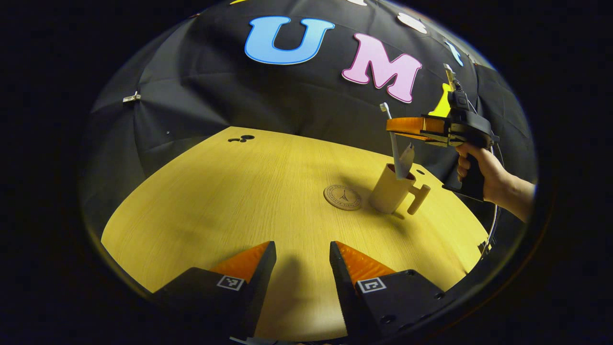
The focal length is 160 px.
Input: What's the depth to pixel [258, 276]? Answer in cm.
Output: 8 cm
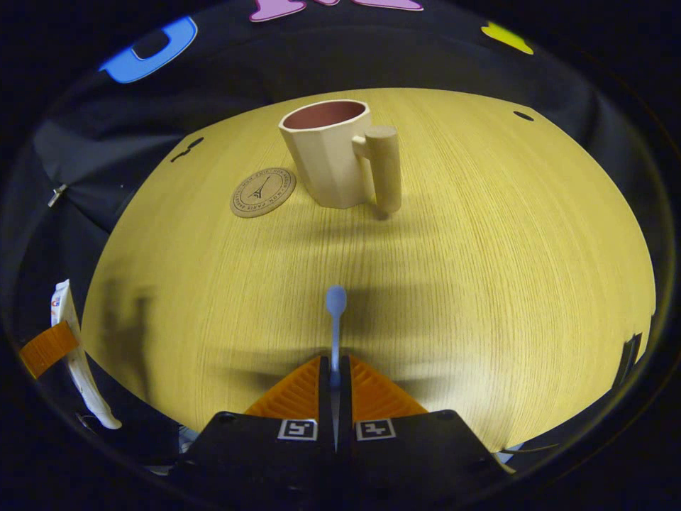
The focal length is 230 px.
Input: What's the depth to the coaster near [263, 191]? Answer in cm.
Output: 26 cm
